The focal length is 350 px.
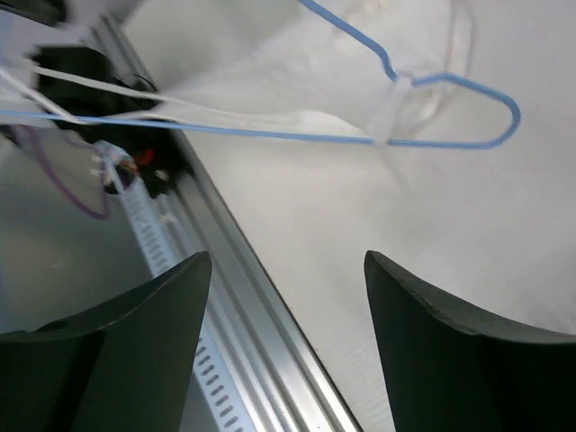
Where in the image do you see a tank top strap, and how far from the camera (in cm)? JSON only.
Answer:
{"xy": [389, 112], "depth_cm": 34.6}

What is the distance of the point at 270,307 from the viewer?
0.356 meters

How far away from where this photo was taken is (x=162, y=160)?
17.96 inches

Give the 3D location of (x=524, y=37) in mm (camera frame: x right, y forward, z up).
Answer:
(206, 305, 161)

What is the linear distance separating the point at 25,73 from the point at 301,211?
31.4cm

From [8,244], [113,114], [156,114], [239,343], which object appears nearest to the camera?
[239,343]

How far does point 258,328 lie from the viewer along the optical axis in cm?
35.6

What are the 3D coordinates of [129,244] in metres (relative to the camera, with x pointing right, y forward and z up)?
(-0.214, 0.468, -0.032)

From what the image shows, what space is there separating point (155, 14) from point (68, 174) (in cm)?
29.4

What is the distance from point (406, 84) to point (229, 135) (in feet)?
0.692

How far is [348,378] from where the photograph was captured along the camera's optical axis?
0.308 metres

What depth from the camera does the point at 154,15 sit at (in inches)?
22.13

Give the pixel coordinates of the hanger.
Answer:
[468,144]

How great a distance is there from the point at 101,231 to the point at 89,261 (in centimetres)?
4.5

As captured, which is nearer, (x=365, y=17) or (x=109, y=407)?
(x=109, y=407)

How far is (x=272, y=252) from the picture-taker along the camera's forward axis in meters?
0.369

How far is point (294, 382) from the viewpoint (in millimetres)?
328

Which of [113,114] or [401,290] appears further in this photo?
[113,114]

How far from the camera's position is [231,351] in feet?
1.194
